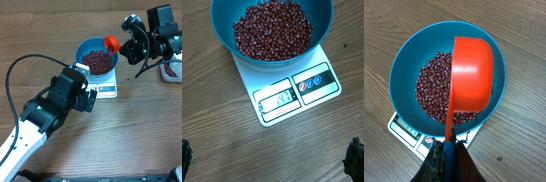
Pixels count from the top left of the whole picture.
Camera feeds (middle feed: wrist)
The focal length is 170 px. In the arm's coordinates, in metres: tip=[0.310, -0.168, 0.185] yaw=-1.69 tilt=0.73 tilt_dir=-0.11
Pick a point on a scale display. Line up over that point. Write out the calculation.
Scale display: pixel (280, 98)
Where the gripper would land: (271, 141)
Gap right in the image ≈ 0.016 m
Gap up in the image ≈ 0.069 m
Image right, in the arm's axes = (cos(yaw), sin(yaw)) = (cos(-1.69), sin(-1.69)) = (-0.119, -0.993)
Image up, in the arm's axes = (-sin(yaw), cos(yaw)) = (0.993, -0.119)
Move = gap right * image right + gap up * image up = 0.016 * (-0.119, -0.993) + 0.069 * (0.993, -0.119) = (0.067, -0.024) m
Goal = tip + move = (0.310, -0.168) + (0.067, -0.024) = (0.377, -0.192) m
Distance to move = sqrt(0.067^2 + (-0.024)^2) = 0.071 m
Already lined up (within 0.02 m)? 0.071 >= 0.02, so no
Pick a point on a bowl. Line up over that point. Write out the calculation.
Bowl: pixel (221, 26)
Where the gripper would land: (271, 141)
Gap right in the image ≈ -0.074 m
Gap up in the image ≈ 0.160 m
Image right, in the arm's axes = (cos(yaw), sin(yaw)) = (cos(-1.69), sin(-1.69)) = (-0.119, -0.993)
Image up, in the arm's axes = (-sin(yaw), cos(yaw)) = (0.993, -0.119)
Move = gap right * image right + gap up * image up = -0.074 * (-0.119, -0.993) + 0.160 * (0.993, -0.119) = (0.168, 0.054) m
Goal = tip + move = (0.310, -0.168) + (0.168, 0.054) = (0.478, -0.114) m
Distance to move = sqrt(0.168^2 + 0.054^2) = 0.176 m
Already lined up (within 0.02 m)? 0.176 >= 0.02, so no
